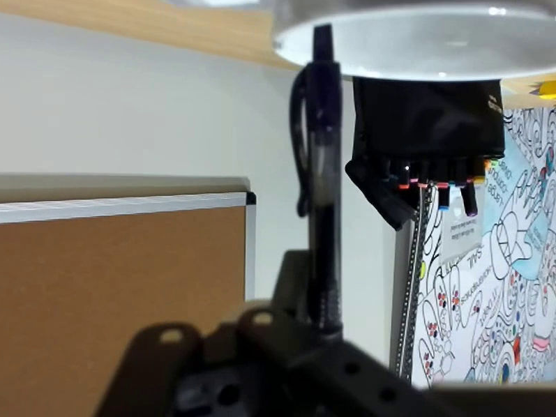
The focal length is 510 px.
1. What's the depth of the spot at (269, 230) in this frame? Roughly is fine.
Approximately 78 cm
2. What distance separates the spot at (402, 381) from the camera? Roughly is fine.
Approximately 9 cm
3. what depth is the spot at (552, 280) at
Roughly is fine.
Approximately 178 cm
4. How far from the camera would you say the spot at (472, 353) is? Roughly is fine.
Approximately 136 cm
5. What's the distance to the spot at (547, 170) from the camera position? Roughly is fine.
Approximately 161 cm
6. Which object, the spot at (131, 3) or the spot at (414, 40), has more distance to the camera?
The spot at (131, 3)
